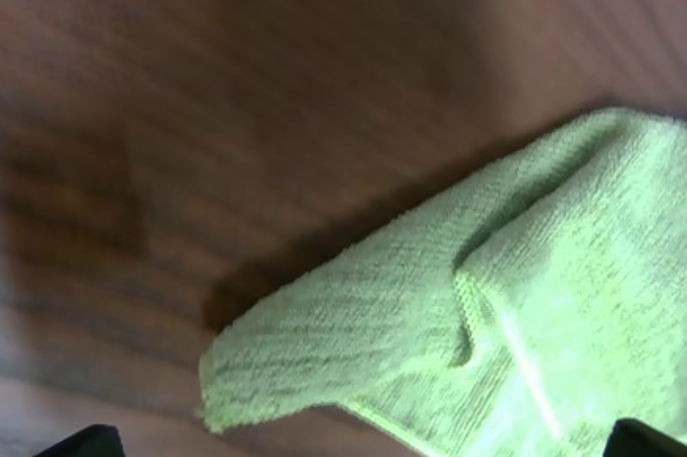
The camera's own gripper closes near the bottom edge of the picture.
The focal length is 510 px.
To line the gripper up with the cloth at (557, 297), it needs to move 7.2 centimetres right.
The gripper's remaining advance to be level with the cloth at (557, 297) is 8.6 centimetres.
